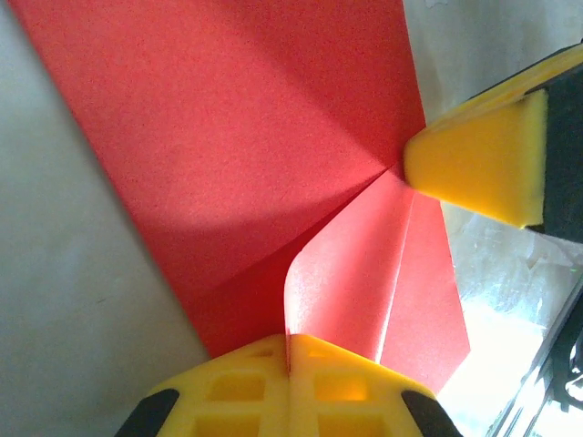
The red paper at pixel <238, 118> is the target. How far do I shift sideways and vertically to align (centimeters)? left by 1.1cm / up by 5.8cm
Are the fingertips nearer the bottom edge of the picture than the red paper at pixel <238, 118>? yes
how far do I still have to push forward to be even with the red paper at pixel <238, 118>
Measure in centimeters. 0.9cm
